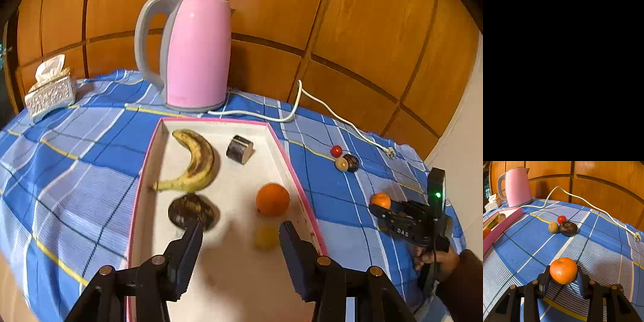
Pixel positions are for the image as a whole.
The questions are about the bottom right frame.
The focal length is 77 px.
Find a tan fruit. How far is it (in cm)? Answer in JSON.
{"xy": [553, 227], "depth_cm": 17.1}
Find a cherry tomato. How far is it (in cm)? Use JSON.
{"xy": [561, 219], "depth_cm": 19.4}
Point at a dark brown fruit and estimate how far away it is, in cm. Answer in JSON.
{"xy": [568, 228], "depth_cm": 16.7}
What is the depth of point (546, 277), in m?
0.088
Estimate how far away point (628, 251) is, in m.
0.153
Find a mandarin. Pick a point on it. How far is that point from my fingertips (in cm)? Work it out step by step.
Where the fingertips would meet: pixel (564, 268), depth ≈ 12.9 cm
Mandarin: pixel (563, 270), depth ≈ 9.3 cm
Forward = object depth − fingertip depth = 9.3 − 12.9 = -3.6 cm
Right of the fingertips ≈ -0.1 cm
Down from the fingertips ≈ -0.8 cm
Straight-line distance = √(forward² + right² + down²) = √((-3.6)² + (-0.1)² + (-0.8)²) = 3.7 cm
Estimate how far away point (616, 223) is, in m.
0.243
